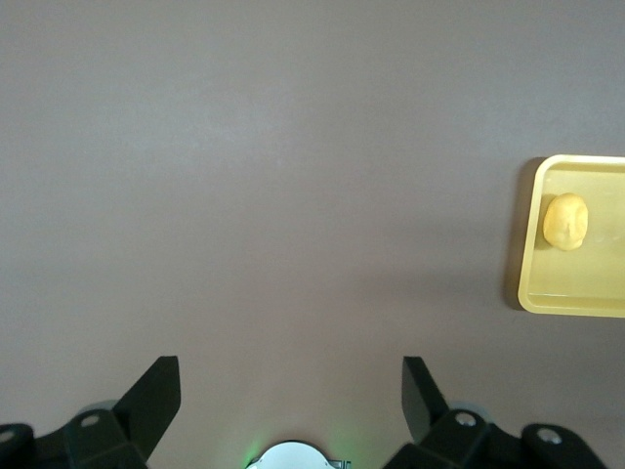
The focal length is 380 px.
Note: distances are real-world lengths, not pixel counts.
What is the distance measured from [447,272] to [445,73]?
31.8 cm

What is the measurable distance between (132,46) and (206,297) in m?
0.429

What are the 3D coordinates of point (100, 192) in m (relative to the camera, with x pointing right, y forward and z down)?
(-0.369, 0.645, -0.078)

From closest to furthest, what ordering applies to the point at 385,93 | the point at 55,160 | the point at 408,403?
1. the point at 408,403
2. the point at 385,93
3. the point at 55,160

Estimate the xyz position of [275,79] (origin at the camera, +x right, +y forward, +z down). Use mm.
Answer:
(-63, 599, -252)

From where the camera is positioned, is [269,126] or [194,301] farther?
[194,301]

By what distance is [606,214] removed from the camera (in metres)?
0.607

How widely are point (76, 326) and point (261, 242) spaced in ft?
1.251

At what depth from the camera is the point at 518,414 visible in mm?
669

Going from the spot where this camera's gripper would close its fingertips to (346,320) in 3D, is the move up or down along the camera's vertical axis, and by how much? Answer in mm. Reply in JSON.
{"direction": "down", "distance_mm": 81}

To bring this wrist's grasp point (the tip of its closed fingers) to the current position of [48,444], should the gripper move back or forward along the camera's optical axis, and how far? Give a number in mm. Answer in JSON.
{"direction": "back", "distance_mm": 60}

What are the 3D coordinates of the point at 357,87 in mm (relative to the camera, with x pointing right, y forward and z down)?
(67, 595, -238)

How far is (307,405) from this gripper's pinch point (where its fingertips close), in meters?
0.578

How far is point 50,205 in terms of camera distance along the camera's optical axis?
65.3cm

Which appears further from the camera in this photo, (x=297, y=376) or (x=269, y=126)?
(x=297, y=376)

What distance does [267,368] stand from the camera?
2.235 feet

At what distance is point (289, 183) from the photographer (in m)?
0.625

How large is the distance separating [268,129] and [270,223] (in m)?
0.153

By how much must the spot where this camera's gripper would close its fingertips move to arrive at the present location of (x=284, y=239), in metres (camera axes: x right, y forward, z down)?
(-0.042, 0.477, -0.060)

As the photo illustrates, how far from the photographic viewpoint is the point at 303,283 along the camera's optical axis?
2.139 ft

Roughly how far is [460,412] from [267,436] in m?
0.689

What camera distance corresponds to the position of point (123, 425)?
0.113m

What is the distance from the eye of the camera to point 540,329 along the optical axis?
64.3 cm

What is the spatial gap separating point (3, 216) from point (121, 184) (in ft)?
0.747

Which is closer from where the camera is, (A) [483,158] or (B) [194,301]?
(A) [483,158]

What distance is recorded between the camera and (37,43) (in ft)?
1.998

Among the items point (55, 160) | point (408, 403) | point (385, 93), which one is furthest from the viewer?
point (55, 160)
